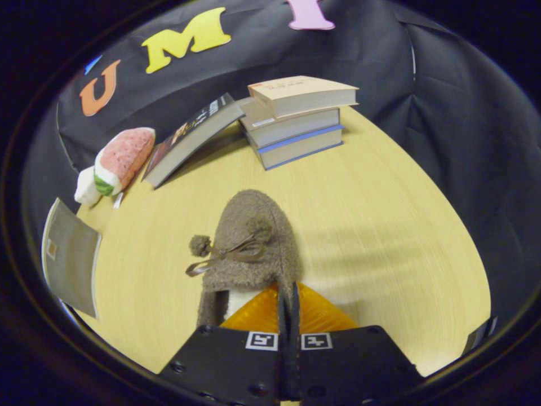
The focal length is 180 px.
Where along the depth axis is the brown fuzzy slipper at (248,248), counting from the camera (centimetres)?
About 14.0 centimetres.
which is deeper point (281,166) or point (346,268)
Point (281,166).
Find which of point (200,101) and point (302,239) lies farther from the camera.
Point (200,101).
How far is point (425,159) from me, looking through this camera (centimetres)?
About 52.5 centimetres.
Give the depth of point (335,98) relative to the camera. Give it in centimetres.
About 24.6 centimetres.
